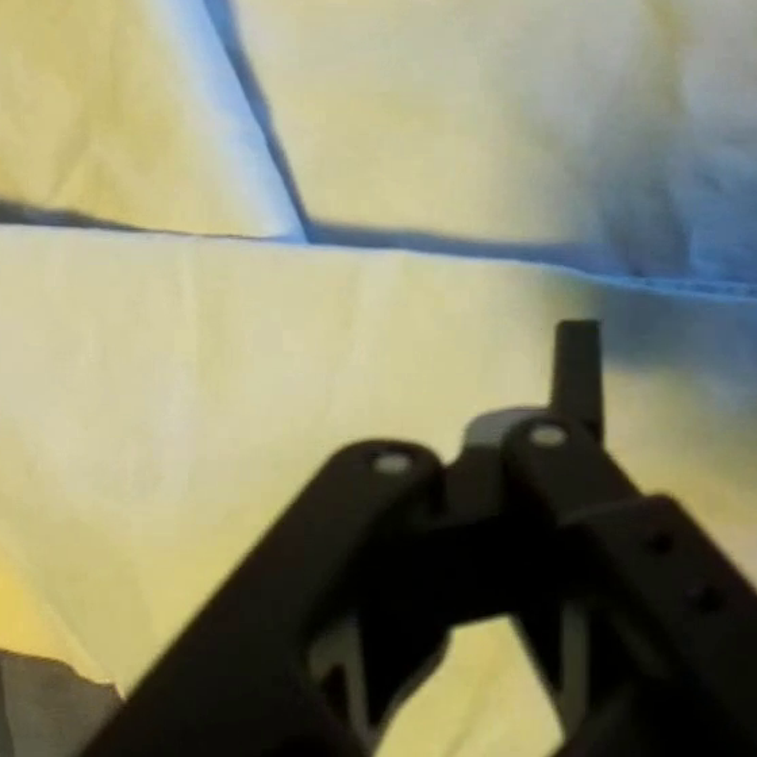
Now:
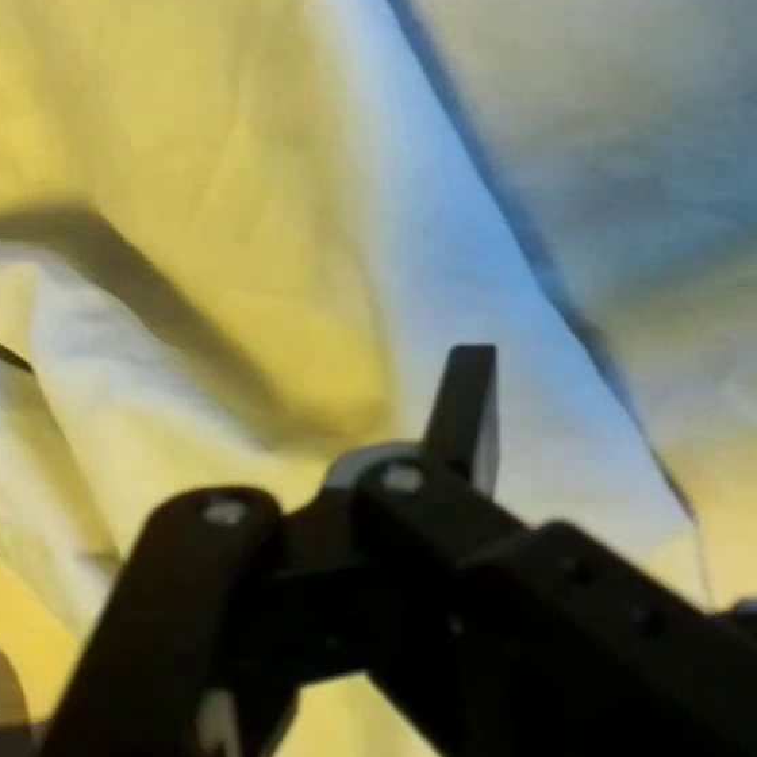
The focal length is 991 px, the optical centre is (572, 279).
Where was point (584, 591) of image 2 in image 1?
on the gripper
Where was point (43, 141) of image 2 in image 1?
out of view
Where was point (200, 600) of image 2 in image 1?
on the gripper
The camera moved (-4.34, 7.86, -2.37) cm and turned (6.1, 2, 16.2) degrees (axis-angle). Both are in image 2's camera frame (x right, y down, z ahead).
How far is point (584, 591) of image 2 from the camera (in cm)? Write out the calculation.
Match in image 1: it moves with the camera, so can't triangulate
Depth by eye ≈ 8.9 cm
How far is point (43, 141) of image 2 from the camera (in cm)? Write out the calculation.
Match in image 1: out of view, so can't triangulate
Depth by eye ≈ 32.3 cm
